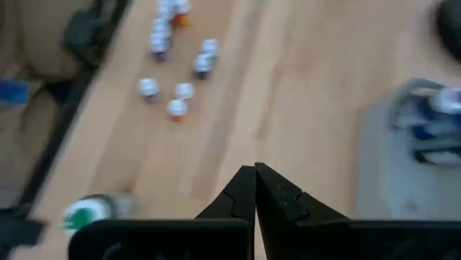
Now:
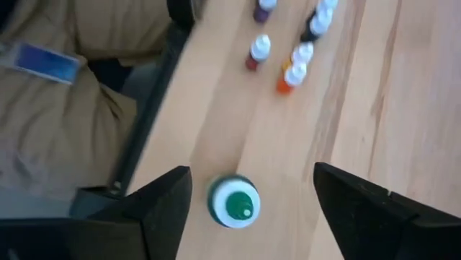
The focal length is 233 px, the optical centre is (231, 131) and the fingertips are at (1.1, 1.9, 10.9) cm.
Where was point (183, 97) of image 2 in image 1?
[88, 130]
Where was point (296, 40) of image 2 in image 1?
[191, 75]
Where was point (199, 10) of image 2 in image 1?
[102, 55]
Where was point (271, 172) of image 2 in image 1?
[162, 191]
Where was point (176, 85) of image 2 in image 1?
[83, 120]
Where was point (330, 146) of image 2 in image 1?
[217, 166]
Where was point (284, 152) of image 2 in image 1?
[175, 173]
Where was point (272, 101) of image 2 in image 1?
[169, 127]
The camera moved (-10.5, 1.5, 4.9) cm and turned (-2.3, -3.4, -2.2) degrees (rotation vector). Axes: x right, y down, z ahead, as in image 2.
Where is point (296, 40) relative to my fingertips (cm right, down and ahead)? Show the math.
Match in image 1: (191, 75)
Lens distortion: small
With the camera's turn undone = (191, 75) rotated by (2.3, 3.4, 2.2) degrees = (207, 64)
Disparity in x = 207 - 296 = -89 px
Pixels from centre = 207 - 231 = -24 px
Depth = (focal length × move right - pixels from centre × move ahead) / disparity = (233 × (-10.5) - (-24) × 4.9) / (-89) = (-2446.5 - (-117.6)) / (-89) = -2328.9 / (-89) = 26.2 cm
Right of the camera = (x - centre x) × depth / focal length = (296 - 231) × 26.2 / 233 = 7.3 cm
Down from the camera = (y - centre y) × depth / focal length = (40 - 131) × 26.2 / 233 = -10.2 cm
Offset = (right, down, depth) - fingertips = (7.3, -10.2, 26.2) - (1.1, 1.9, 10.9) = (6.2, -12.1, 15.3) cm
If I closed now, would that point be between the fingertips? no
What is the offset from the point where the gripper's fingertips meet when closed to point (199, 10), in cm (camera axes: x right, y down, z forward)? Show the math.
Match in image 1: (102, 55)
Lens distortion: small
With the camera's turn undone = (102, 55) rotated by (2.3, 3.4, 2.2) degrees = (121, 42)
Disparity in x = 121 - 199 = -78 px
Pixels from centre = 121 - 231 = -110 px
Depth = (focal length × move right - pixels from centre × move ahead) / disparity = (233 × (-10.5) - (-110) × 4.9) / (-78) = (-2446.5 - (-539)) / (-78) = -1907.5 / (-78) = 24.5 cm
Right of the camera = (x - centre x) × depth / focal length = (199 - 231) × 24.5 / 233 = -3.4 cm
Down from the camera = (y - centre y) × depth / focal length = (10 - 131) × 24.5 / 233 = -12.7 cm
Offset = (right, down, depth) - fingertips = (-3.4, -12.7, 24.5) - (1.1, 1.9, 10.9) = (-4.5, -14.6, 13.6) cm
If I closed now, would that point be between the fingertips? no
